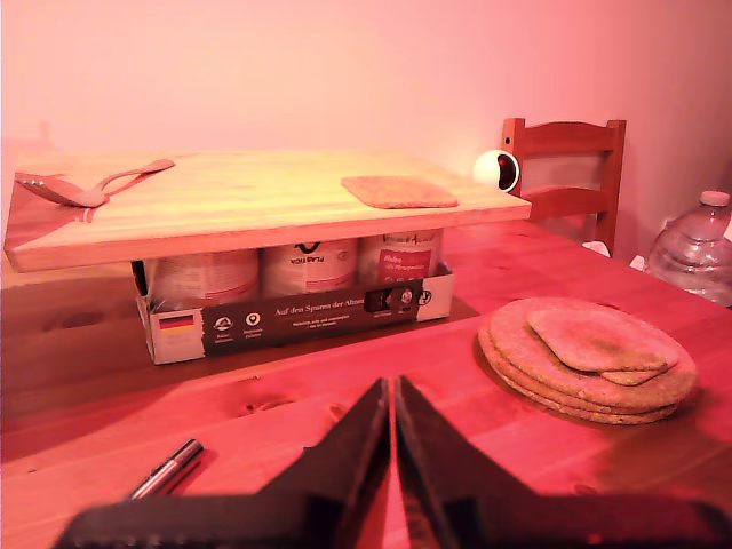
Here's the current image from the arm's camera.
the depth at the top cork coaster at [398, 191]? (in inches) 20.9 inches
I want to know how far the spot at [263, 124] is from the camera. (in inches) 30.5 inches
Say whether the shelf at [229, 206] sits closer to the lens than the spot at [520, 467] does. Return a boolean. false
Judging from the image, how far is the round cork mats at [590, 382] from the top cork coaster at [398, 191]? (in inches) 10.1 inches
